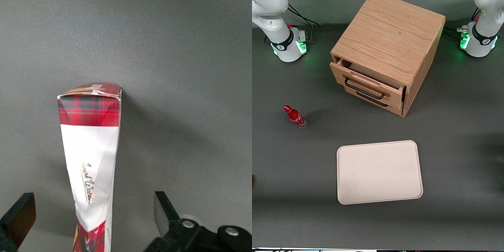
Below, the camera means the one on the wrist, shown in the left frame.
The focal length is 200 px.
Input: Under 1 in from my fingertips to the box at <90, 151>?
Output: Nope
